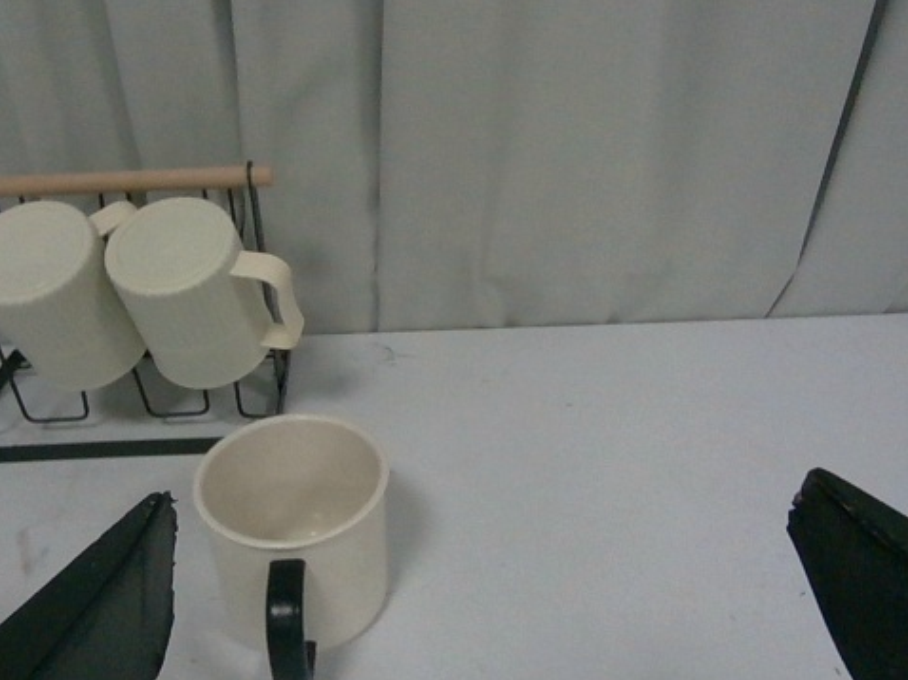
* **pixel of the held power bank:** Not visible.
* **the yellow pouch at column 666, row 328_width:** No yellow pouch visible.
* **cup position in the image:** column 291, row 517
